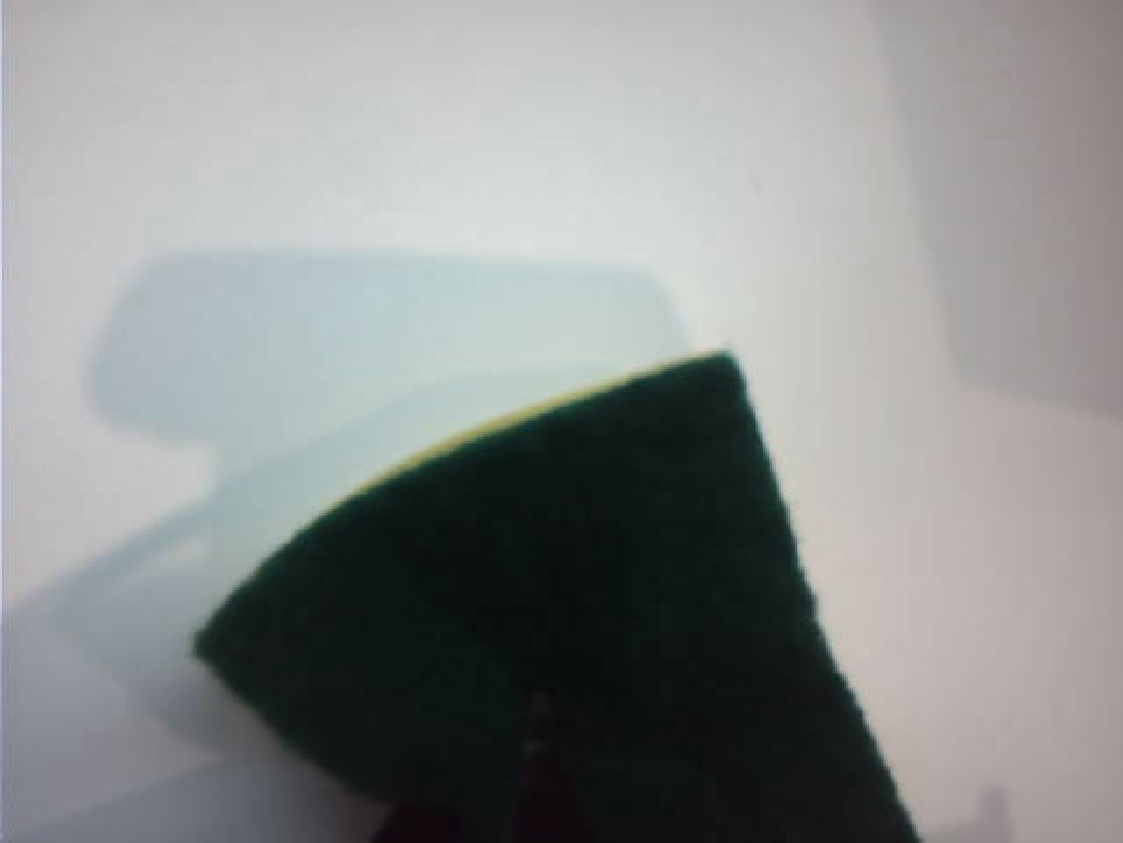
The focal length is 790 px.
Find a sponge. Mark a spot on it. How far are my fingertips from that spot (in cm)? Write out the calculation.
Where the fingertips would meet: pixel (498, 743), depth: about 9.5 cm
Sponge: pixel (590, 554), depth: about 8.9 cm
Forward = object depth - fingertip depth = 8.9 - 9.5 = -0.6 cm
Right of the fingertips: about 1.1 cm
Down from the fingertips: about -2.3 cm
Distance = sqrt(forward^2 + right^2 + down^2) = sqrt((-0.6)^2 + 1.1^2 + (-2.3)^2) = 2.6 cm
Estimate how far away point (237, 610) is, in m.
0.09
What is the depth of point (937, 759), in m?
0.13
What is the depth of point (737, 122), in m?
0.14
